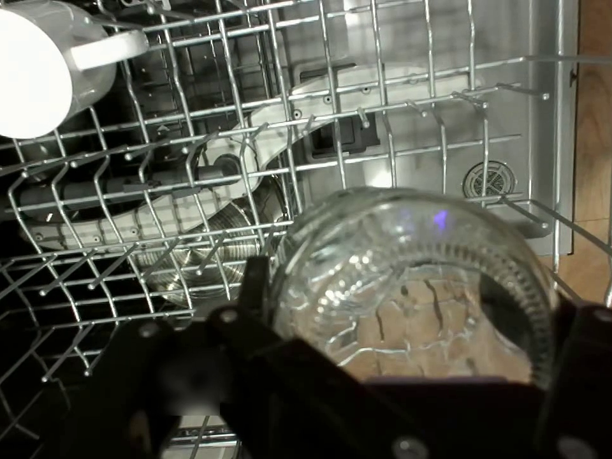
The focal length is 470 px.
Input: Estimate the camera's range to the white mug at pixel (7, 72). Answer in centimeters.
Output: ~29.4 centimeters
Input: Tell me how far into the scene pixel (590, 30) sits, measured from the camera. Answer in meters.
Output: ~0.723 meters
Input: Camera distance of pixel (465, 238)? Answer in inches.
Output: ~5.3 inches
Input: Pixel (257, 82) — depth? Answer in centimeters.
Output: ~80.0 centimeters
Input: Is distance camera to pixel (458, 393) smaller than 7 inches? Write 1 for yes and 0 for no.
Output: 1
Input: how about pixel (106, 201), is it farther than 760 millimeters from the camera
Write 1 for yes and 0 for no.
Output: 0
